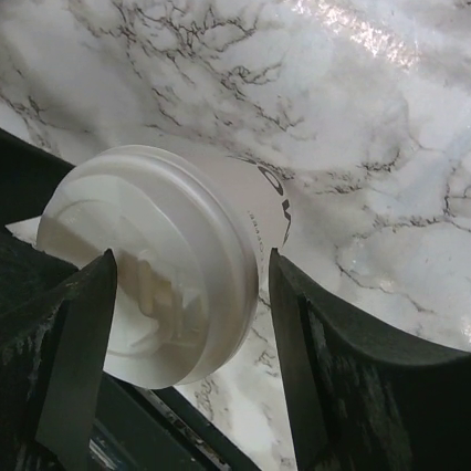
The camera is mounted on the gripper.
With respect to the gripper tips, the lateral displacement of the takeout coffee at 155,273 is 0.011 meters left.
